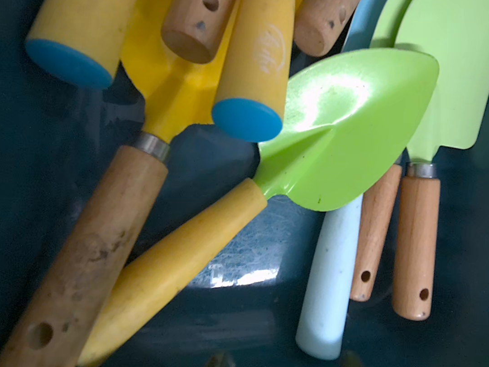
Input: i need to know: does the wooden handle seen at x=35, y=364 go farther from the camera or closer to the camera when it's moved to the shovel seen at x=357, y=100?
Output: Farther
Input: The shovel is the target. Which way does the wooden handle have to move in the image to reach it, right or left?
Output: Right
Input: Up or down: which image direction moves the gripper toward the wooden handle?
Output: Down
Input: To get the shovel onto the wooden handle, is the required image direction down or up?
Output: Down
